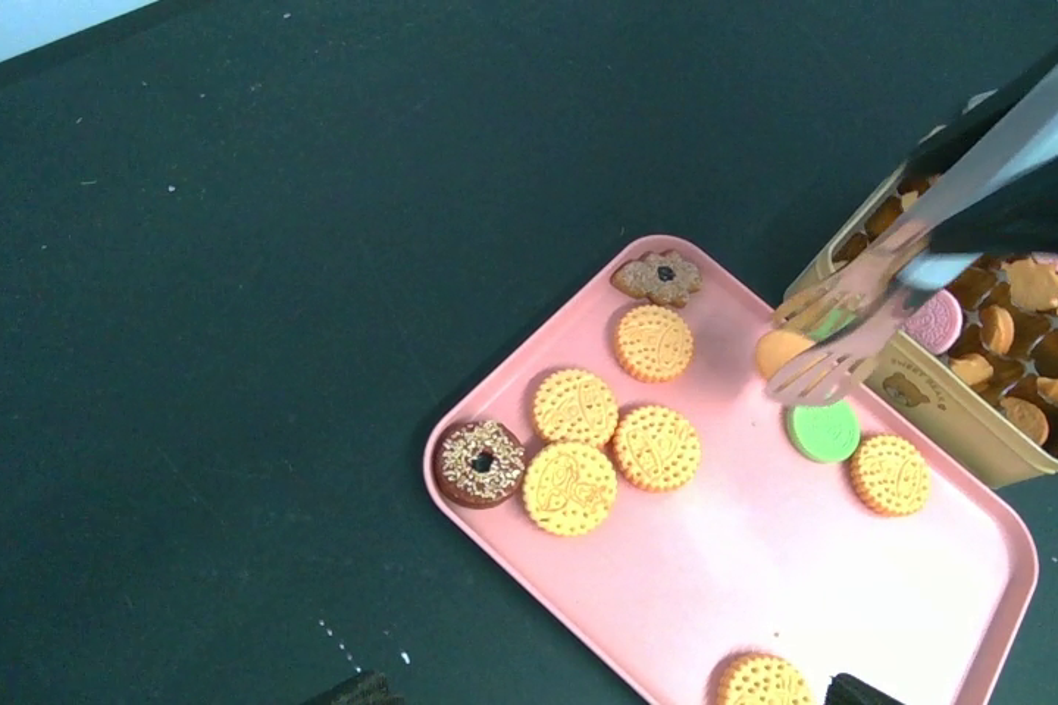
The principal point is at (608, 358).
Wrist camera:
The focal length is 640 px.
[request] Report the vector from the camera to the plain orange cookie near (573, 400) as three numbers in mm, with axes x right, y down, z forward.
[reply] [-18, 23, 344]
